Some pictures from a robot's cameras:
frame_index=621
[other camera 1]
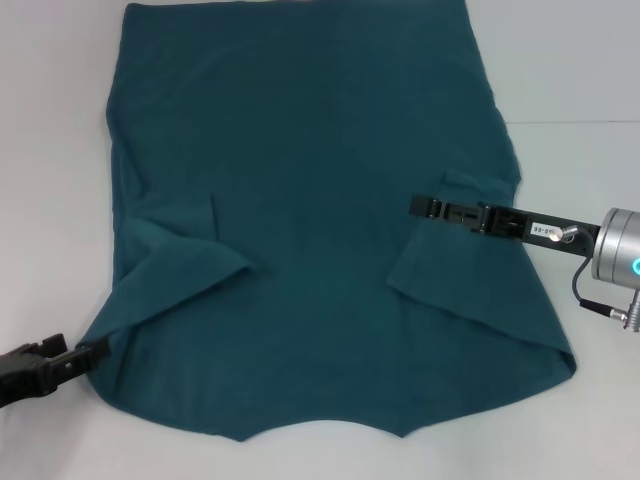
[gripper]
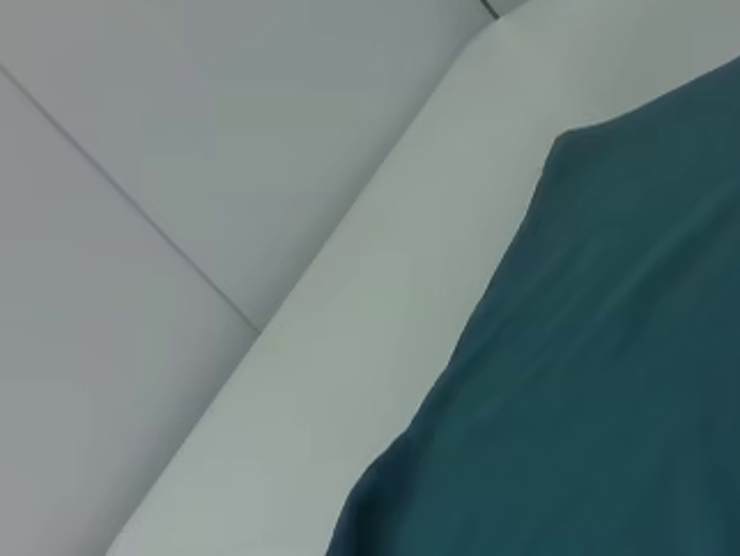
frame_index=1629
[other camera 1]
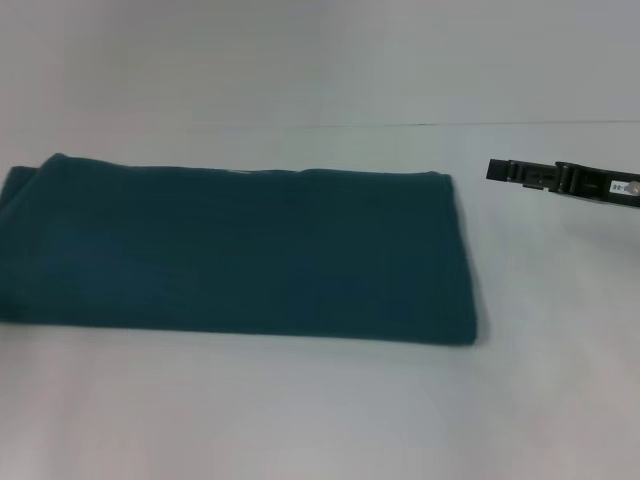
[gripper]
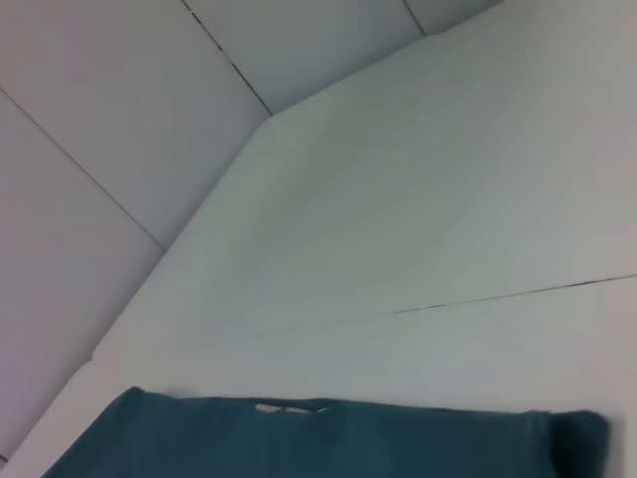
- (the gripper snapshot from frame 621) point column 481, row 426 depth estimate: 61.7 centimetres
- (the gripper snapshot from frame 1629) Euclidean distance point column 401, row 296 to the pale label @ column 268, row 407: 14.3 centimetres
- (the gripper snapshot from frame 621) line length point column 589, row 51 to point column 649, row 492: 50.5 centimetres
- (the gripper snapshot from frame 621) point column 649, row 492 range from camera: 48.4 centimetres
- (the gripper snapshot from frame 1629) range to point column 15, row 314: 83.6 centimetres
